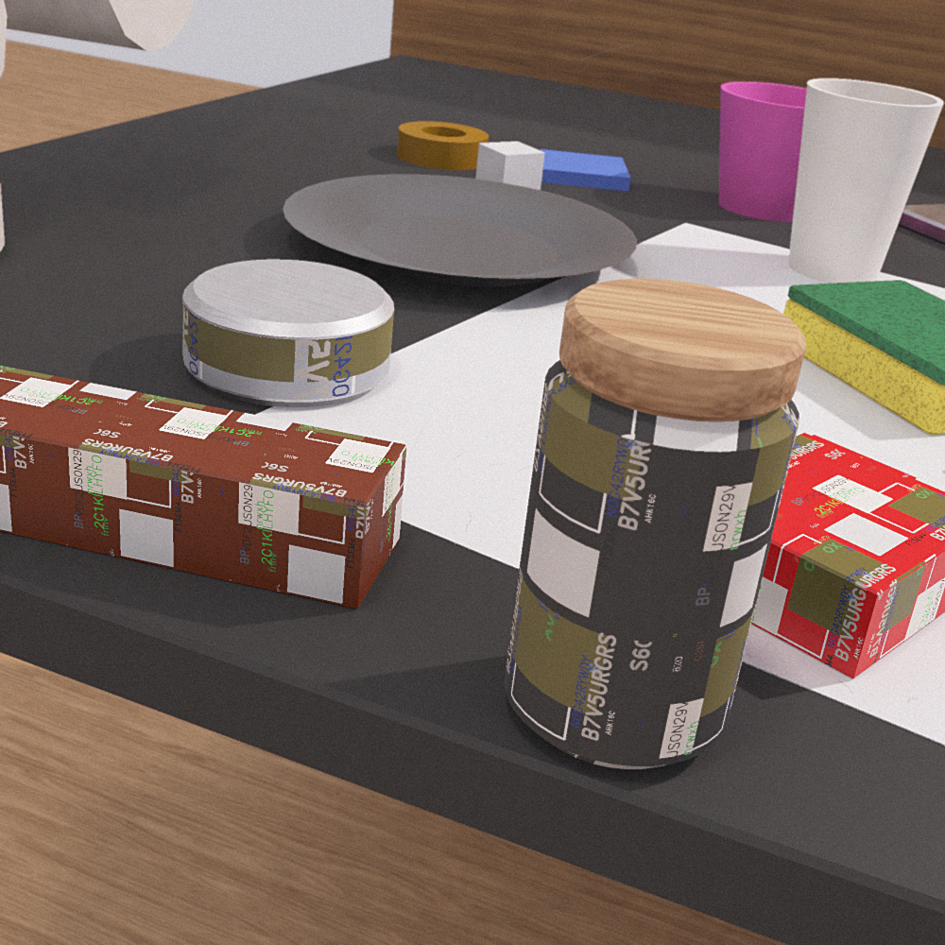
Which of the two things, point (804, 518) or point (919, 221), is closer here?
point (804, 518)

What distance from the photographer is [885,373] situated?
1.804 feet

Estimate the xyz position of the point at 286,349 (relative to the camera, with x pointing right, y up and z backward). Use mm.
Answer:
(-71, 47, -478)

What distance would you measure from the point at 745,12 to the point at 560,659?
3.213 feet

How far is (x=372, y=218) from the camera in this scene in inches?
28.35

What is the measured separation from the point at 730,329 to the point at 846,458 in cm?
16.3

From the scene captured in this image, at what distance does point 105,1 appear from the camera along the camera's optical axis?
0.609 m

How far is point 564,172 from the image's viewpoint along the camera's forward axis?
858mm

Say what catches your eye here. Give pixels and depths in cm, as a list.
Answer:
- box [851,557]: 36.8 cm
- block [510,163]: 79.4 cm

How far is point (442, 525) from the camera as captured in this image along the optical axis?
42.1 centimetres

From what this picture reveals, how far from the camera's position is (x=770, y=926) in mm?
309

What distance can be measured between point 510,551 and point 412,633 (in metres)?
0.059

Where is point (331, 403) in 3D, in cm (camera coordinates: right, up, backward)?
(-5.6, 2.7, -49.8)

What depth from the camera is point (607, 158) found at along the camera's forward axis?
2.973ft

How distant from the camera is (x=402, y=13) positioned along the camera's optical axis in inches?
49.77

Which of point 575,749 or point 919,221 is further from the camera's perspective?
point 919,221

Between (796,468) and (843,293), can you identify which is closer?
(796,468)

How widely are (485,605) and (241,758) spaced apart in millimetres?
1321
